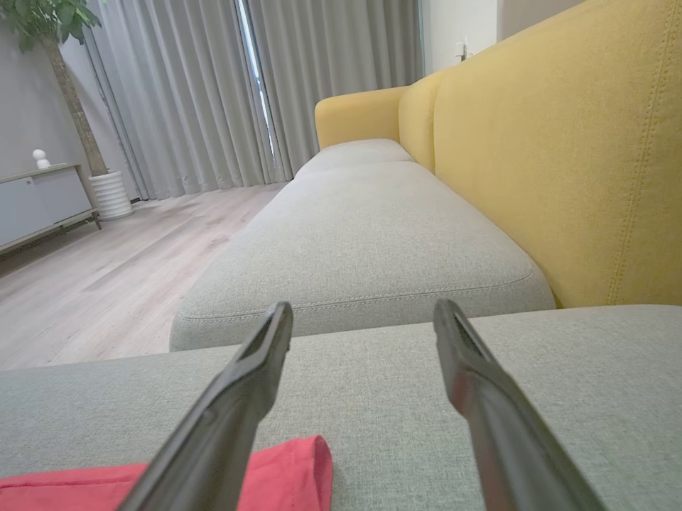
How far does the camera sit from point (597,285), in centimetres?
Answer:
About 42.6 centimetres.
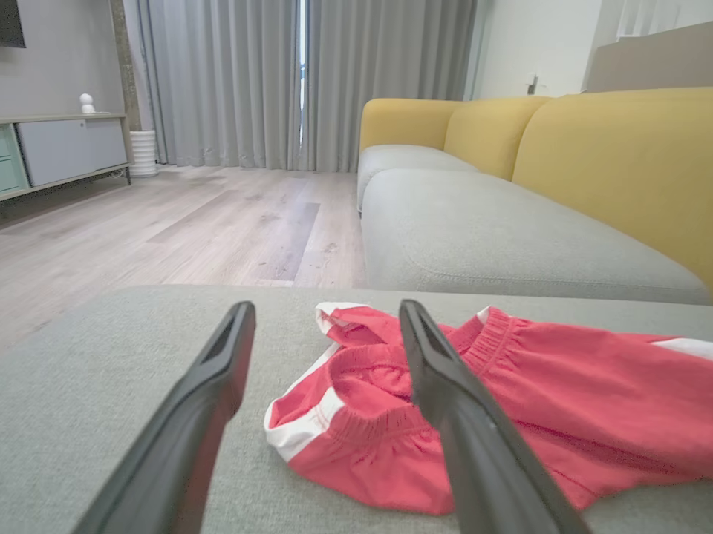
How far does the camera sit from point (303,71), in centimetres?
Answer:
About 328.9 centimetres.
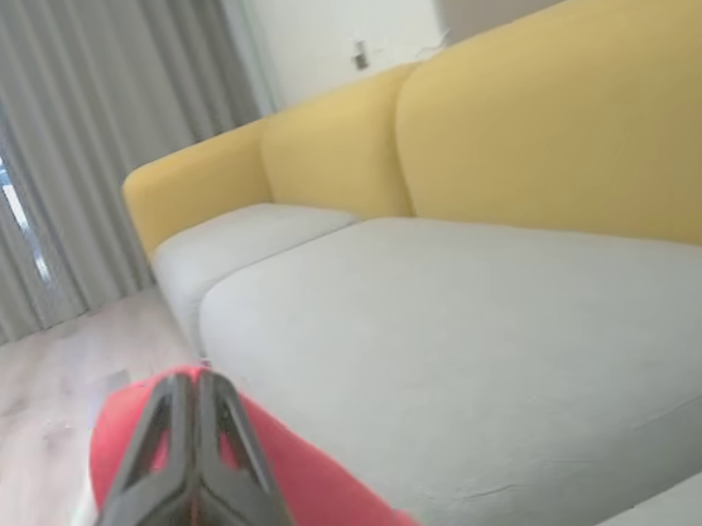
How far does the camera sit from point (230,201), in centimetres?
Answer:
About 268.2 centimetres.
